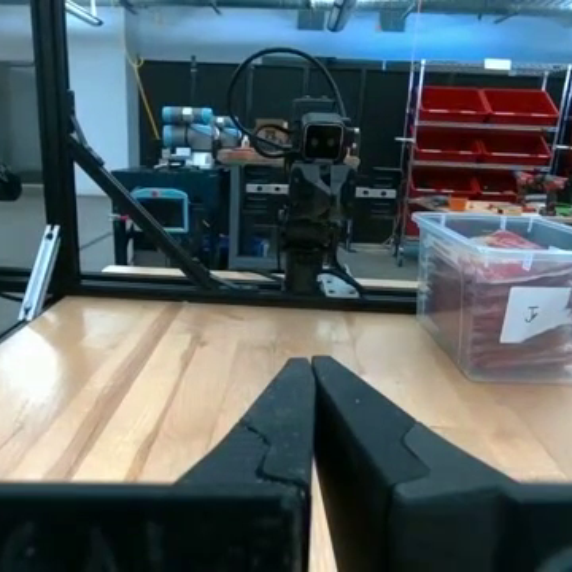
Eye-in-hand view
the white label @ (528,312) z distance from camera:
20 in
